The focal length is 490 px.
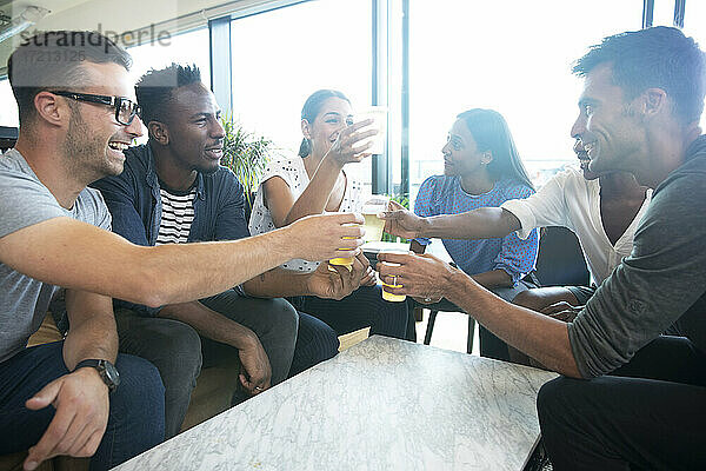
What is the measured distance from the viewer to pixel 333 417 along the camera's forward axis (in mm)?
1085

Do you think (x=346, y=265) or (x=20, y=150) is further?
(x=346, y=265)

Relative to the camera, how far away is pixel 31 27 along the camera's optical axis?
5.29 m

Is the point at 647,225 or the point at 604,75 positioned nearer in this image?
the point at 647,225

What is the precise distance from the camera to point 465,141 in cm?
234

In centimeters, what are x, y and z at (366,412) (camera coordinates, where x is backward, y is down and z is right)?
(-111, 40, 3)

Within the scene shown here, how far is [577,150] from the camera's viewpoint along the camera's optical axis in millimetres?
1896

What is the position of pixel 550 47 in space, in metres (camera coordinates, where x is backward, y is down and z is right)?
(-3.46, -1.33, 1.40)

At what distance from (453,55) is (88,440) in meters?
3.68

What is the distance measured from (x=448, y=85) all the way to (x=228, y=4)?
2.40 metres

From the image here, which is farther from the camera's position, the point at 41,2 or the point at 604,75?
the point at 41,2

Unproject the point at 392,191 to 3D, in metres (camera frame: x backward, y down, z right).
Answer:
(-4.24, -0.38, 0.34)

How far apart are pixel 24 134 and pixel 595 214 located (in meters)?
1.71

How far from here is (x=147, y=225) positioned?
1662 millimetres

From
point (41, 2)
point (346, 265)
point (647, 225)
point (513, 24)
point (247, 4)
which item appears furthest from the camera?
point (41, 2)

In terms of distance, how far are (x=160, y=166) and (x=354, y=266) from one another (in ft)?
2.69

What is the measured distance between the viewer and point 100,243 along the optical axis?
36.3 inches

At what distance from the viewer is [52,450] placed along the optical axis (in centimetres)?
89

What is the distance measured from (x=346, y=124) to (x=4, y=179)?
4.61 feet

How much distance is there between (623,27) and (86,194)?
3.29 meters

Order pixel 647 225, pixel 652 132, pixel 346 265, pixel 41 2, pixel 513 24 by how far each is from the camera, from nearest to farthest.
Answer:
pixel 647 225, pixel 652 132, pixel 346 265, pixel 513 24, pixel 41 2

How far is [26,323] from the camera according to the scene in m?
1.18

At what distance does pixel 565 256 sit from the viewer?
2.44m
